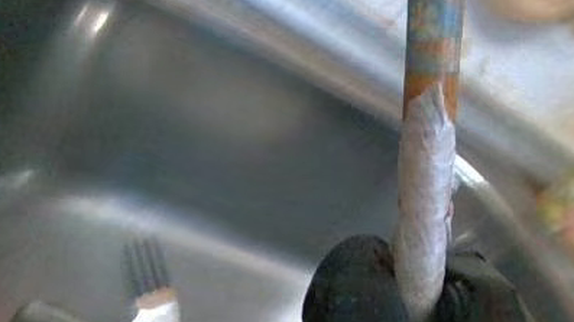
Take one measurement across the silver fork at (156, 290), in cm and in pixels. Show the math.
Physical size ≈ 2.3 cm
Edge pixels: (135, 293), (174, 289)
Apparent size = √((174 - 135)² + (293 - 289)²) = 39 px
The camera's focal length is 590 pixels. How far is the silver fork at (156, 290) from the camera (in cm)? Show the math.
Depth = focal length × physical size / apparent size = 590 × 2.3 / 39 = 34.8 cm
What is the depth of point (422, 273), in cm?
8.1
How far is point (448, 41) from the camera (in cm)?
7.8
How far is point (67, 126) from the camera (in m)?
0.303
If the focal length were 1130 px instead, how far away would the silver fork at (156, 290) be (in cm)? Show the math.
Depth = focal length × physical size / apparent size = 1130 × 2.3 / 39 = 66.6 cm
